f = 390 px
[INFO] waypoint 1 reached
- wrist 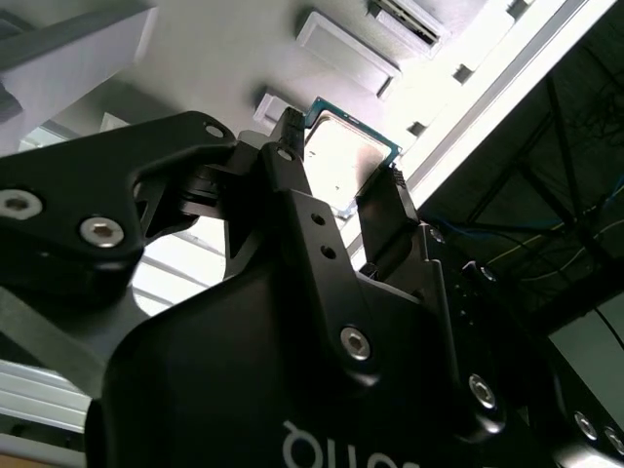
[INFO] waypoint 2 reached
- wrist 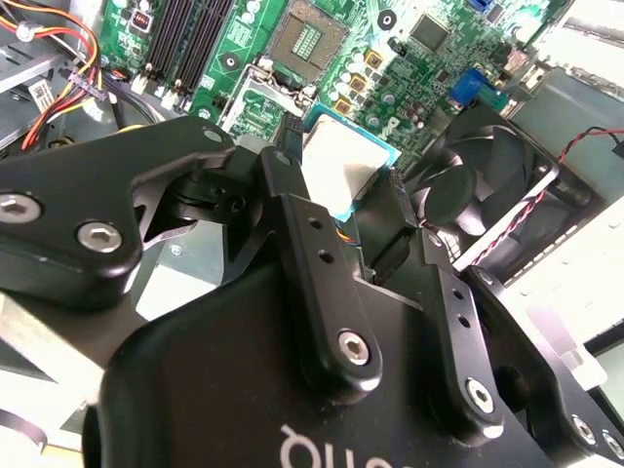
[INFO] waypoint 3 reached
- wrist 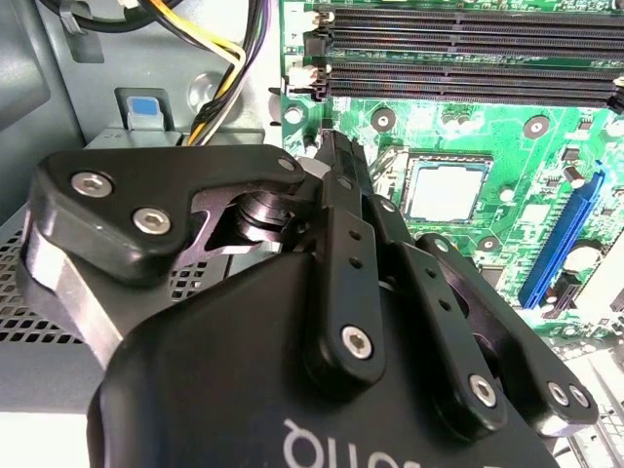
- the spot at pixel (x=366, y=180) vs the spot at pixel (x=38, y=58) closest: the spot at pixel (x=366, y=180)
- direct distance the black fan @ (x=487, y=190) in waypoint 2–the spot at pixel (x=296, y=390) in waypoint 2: 16.8 centimeters
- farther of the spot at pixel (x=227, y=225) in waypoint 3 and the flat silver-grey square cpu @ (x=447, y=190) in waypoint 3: the flat silver-grey square cpu @ (x=447, y=190) in waypoint 3
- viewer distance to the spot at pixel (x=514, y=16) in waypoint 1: 20.5 centimeters
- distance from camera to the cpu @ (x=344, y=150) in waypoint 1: 14.9 centimeters
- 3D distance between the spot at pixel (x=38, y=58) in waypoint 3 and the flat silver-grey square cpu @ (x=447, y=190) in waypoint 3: 20.7 centimeters
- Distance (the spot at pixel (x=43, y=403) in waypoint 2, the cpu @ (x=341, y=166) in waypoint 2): 41.1 centimeters
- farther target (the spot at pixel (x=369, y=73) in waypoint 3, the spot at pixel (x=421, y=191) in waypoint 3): the spot at pixel (x=421, y=191) in waypoint 3
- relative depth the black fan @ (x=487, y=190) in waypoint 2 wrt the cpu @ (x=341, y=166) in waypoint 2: 4.2 centimeters
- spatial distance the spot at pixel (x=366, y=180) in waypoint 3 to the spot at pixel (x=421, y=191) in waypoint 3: 6.9 centimeters
